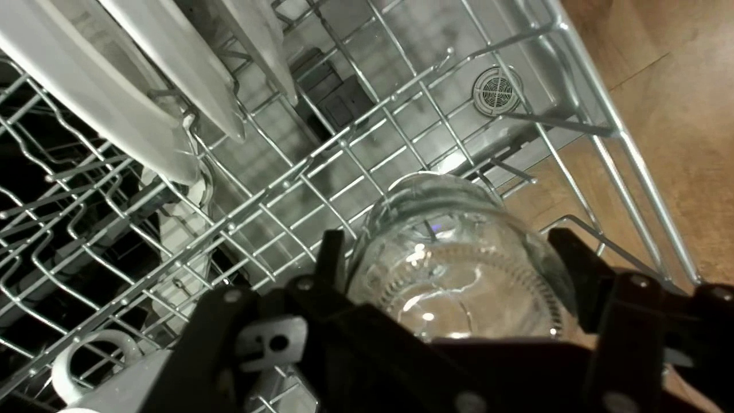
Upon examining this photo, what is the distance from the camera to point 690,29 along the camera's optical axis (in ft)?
2.729

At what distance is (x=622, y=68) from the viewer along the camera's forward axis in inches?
33.95

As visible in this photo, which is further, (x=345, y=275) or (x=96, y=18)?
(x=96, y=18)

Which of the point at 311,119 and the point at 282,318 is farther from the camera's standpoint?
the point at 311,119

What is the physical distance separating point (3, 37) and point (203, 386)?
0.144 m

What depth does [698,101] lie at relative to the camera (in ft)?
2.851

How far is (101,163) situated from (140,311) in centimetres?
15.5

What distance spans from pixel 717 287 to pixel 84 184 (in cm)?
41.3

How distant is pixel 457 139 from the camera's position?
322 millimetres

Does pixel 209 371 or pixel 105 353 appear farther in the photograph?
pixel 105 353

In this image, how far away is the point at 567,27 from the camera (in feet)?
0.542

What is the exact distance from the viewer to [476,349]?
0.310 feet

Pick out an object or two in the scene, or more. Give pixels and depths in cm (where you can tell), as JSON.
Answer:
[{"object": "glass jar", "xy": [464, 281]}, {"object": "dishwasher rack", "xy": [286, 184], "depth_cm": 32.9}]

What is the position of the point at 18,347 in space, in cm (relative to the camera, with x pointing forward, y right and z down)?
(36.0, -30.0, 12.0)

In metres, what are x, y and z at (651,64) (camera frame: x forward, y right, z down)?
(0.857, 0.573, -0.292)

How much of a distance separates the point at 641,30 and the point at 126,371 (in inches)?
39.94

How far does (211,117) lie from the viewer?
18.9 cm

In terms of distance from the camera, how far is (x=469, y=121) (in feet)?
1.057
